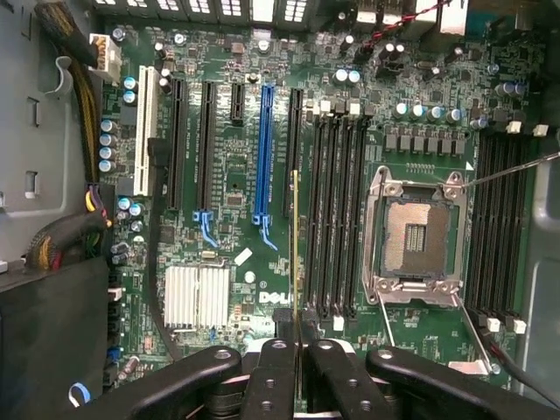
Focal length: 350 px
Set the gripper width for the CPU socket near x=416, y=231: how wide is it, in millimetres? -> 76 mm
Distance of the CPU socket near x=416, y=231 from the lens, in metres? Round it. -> 0.26 m
